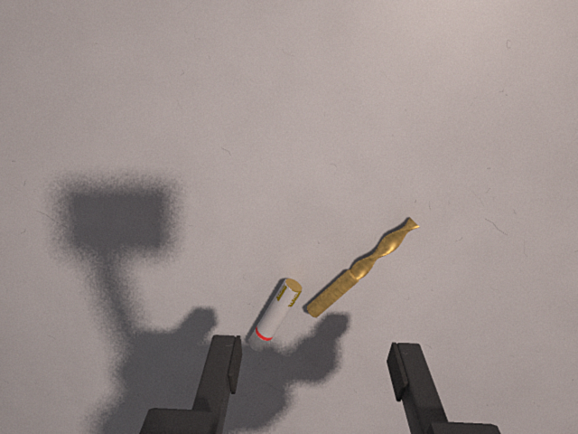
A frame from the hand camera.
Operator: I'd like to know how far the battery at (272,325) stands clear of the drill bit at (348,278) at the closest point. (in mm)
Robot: 8
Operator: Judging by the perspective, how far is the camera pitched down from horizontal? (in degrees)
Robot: 69
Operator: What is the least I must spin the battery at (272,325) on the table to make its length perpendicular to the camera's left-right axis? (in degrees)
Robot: 24
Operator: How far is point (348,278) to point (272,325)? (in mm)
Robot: 46
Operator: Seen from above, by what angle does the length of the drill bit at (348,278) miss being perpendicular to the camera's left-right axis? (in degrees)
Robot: 38
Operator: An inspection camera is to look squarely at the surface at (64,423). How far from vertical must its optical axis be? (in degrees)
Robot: 0
